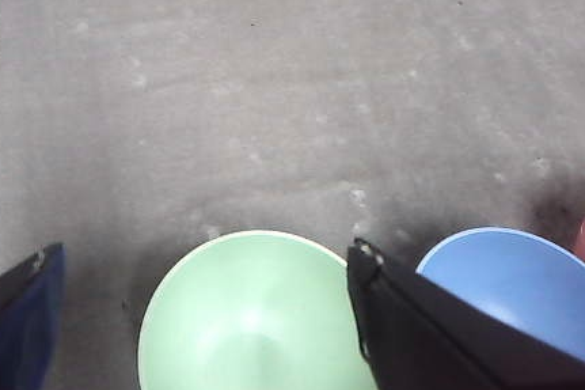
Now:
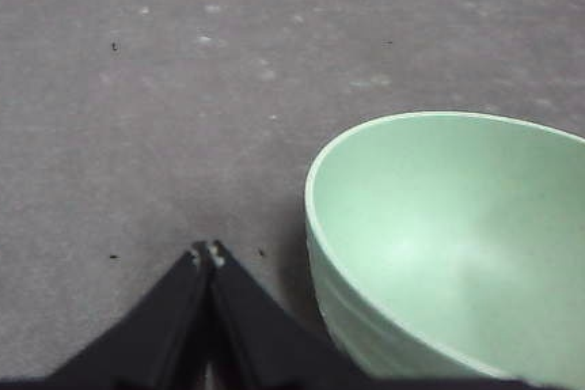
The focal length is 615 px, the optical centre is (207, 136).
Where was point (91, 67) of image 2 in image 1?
out of view
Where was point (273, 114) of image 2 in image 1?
[141, 140]
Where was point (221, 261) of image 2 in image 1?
on the gripper
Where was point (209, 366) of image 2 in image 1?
on the gripper
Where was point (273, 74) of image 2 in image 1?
[144, 80]
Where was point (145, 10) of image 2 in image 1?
out of view
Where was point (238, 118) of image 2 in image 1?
[110, 147]
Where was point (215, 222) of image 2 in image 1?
[89, 277]
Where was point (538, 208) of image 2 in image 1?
[307, 291]
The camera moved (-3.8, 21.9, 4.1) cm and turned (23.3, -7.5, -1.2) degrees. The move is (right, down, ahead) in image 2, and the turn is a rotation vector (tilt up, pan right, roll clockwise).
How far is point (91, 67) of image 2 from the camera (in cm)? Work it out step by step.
Same point in image 1: out of view, so can't triangulate
Depth by eye: about 48.3 cm
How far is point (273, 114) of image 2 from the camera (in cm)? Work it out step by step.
Same point in image 1: (141, 140)
Lens distortion: small
With the camera's turn undone = (141, 140) rotated by (-23.3, 7.5, 1.2) degrees = (218, 404)
Shift in y = 404 - 114 = 290 px
Pixels from centre = 404 - 136 = 268 px
Depth = (focal length * move down - pixels from centre * move ahead) / shift = (615 * 21.9 - 268 * 4.1) / 290 = (13468.5 - 1098.8) / 290 = 12369.7 / 290 = 42.7 cm
